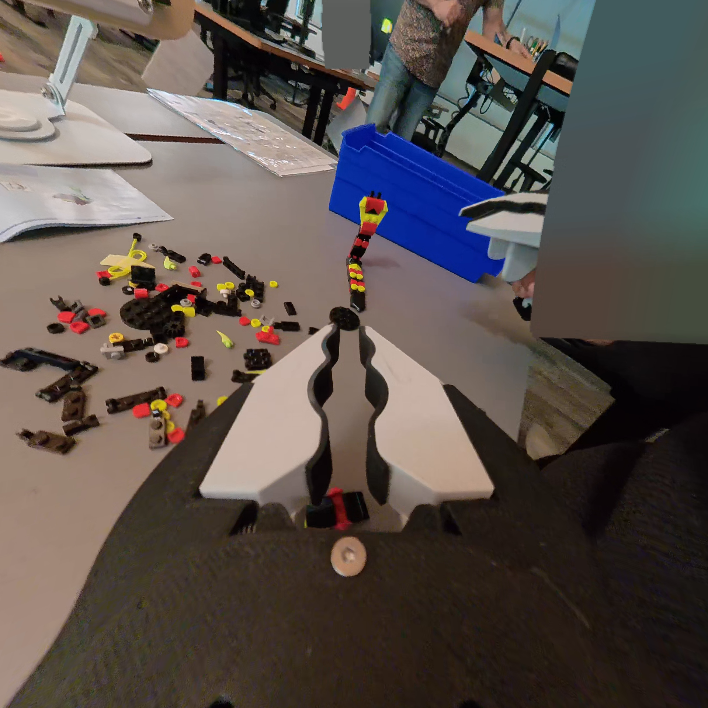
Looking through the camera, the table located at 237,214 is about 36 cm away.
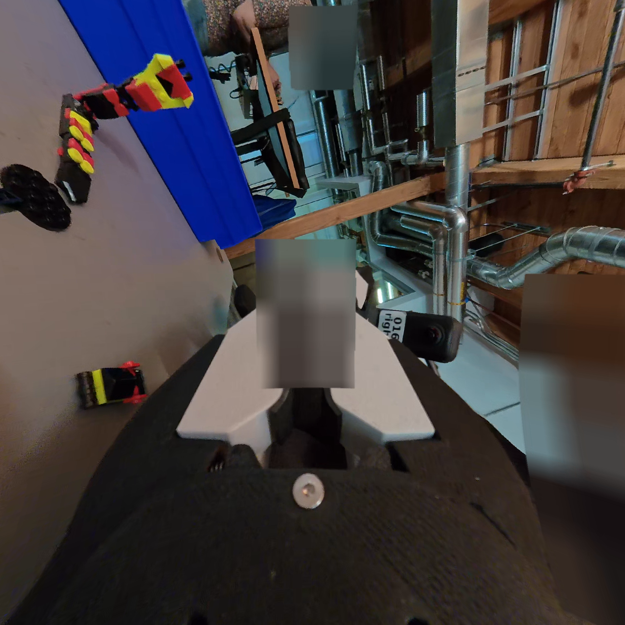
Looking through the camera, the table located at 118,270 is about 18 cm away.
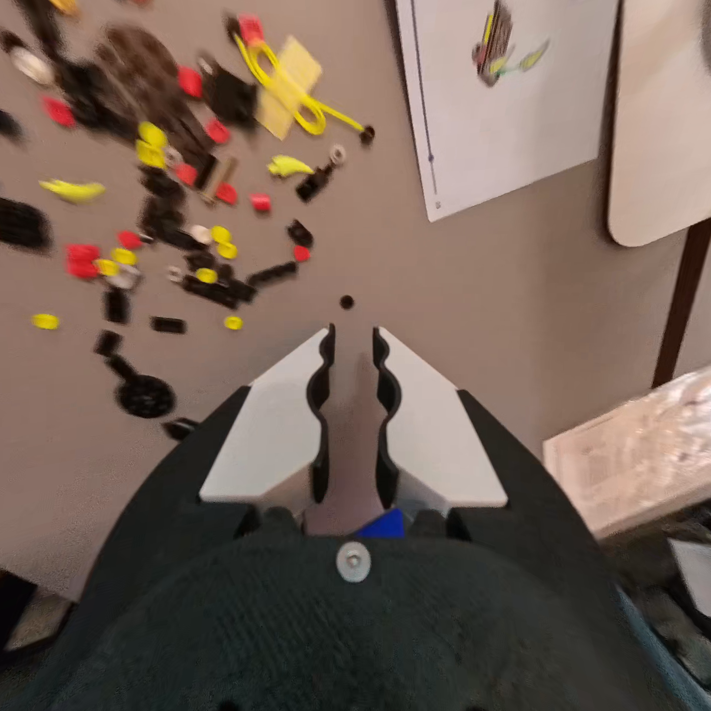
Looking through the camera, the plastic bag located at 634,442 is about 31 cm away.
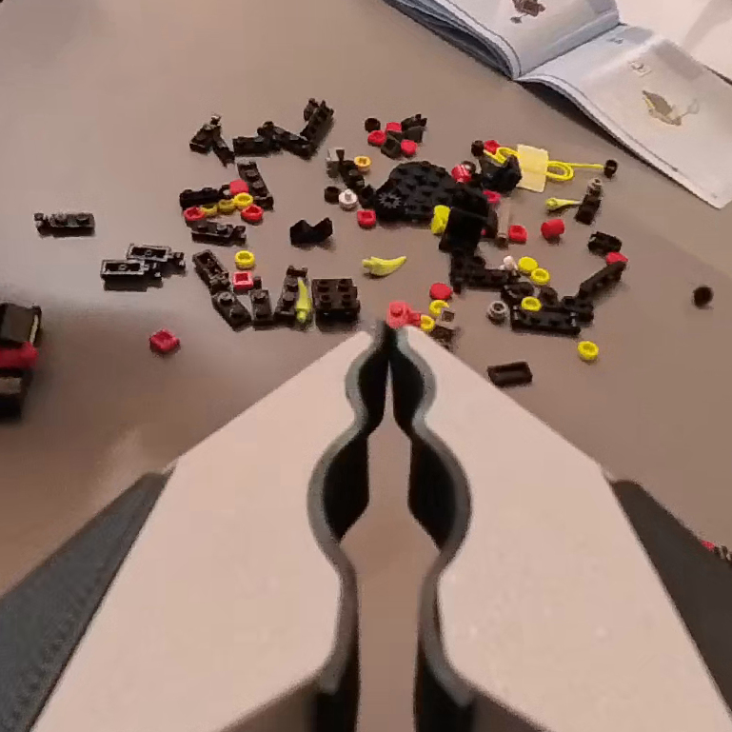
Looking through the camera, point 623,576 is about 8 cm away.
